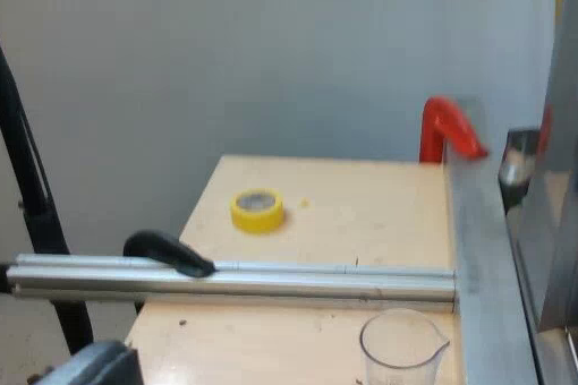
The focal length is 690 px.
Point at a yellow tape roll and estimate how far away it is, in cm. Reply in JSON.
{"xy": [256, 210], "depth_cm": 73.3}
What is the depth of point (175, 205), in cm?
114.1
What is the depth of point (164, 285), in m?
0.64
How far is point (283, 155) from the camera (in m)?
1.07
